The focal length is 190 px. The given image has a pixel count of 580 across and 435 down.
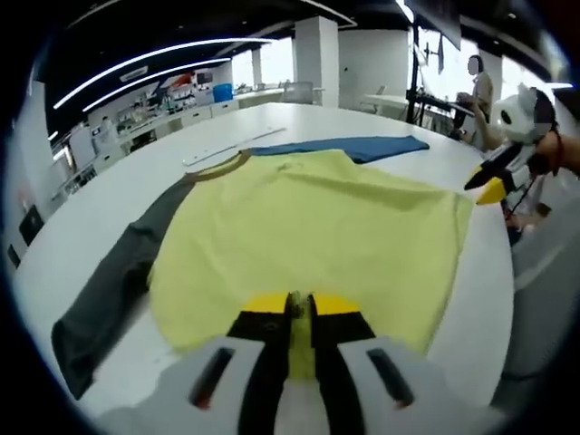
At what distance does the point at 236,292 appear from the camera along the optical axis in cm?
14.0

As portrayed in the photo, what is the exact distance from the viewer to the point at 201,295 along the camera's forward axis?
13.5cm

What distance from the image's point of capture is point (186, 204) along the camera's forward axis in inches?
9.29

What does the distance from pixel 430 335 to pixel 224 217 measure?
235mm

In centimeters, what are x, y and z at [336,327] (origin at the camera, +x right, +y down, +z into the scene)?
(1.7, 5.1, 7.4)

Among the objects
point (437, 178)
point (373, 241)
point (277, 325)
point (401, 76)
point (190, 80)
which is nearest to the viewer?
point (277, 325)

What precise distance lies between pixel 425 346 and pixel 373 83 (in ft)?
17.51

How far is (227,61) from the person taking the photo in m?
4.89

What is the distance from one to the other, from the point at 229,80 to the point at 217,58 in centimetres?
109.3

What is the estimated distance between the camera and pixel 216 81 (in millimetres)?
5027

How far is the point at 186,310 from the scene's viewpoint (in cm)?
12.3

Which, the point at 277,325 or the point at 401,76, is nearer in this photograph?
the point at 277,325

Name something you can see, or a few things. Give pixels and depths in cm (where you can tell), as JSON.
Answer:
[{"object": "white table", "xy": [91, 217]}, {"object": "garment", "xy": [308, 231], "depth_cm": 19.0}]

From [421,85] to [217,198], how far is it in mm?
954

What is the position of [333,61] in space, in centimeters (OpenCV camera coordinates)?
(84.1, -359.1, 341.1)

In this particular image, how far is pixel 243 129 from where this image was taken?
1.798 feet

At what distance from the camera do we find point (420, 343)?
0.309ft

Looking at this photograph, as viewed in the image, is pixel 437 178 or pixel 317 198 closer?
pixel 317 198
